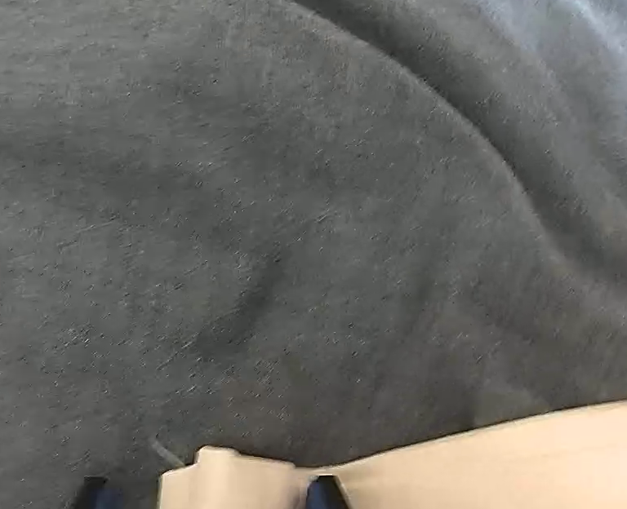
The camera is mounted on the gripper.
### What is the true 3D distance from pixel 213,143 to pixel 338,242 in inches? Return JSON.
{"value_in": 1.6}

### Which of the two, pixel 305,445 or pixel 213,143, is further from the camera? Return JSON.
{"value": "pixel 213,143"}

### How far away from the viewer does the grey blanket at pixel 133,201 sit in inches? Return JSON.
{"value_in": 4.6}

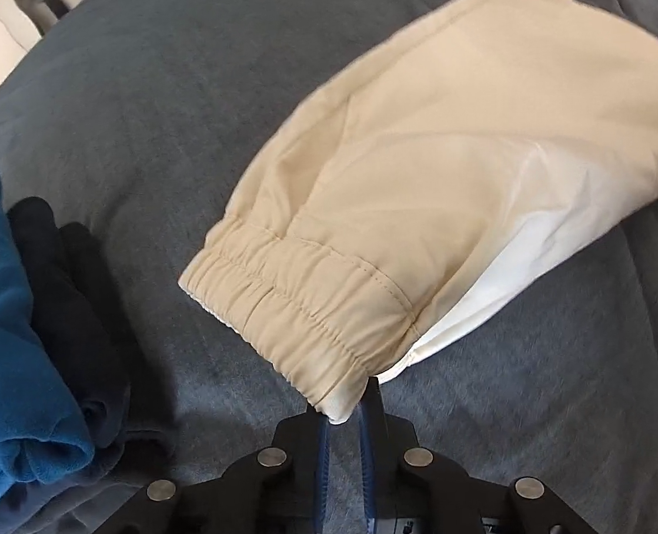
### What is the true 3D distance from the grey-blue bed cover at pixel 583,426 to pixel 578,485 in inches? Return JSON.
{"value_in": 1.1}

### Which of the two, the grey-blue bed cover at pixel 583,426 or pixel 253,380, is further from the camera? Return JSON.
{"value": "pixel 253,380"}

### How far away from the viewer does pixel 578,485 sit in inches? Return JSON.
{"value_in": 4.2}

